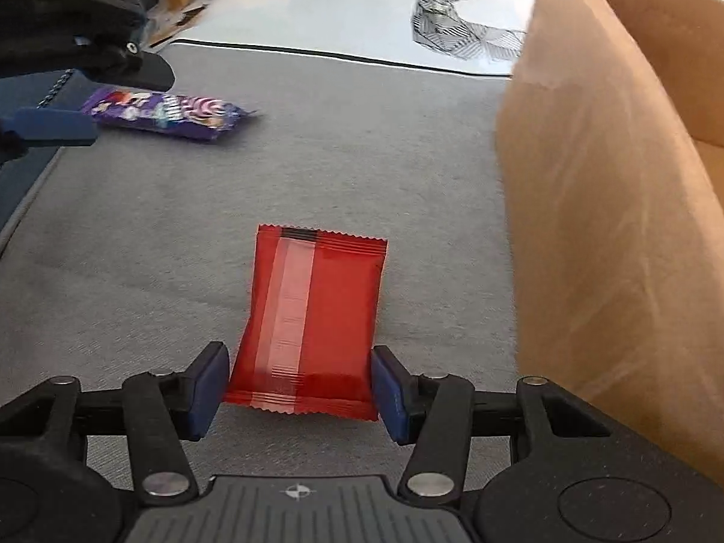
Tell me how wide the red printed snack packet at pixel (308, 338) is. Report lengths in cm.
3.8 centimetres

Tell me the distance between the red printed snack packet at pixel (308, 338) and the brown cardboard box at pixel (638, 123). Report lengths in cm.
11.5 centimetres

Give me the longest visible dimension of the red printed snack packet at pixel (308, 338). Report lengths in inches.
2.3 inches

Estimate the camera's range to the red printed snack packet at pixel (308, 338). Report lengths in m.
0.132 metres

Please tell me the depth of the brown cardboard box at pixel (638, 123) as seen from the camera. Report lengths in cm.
9.3 centimetres

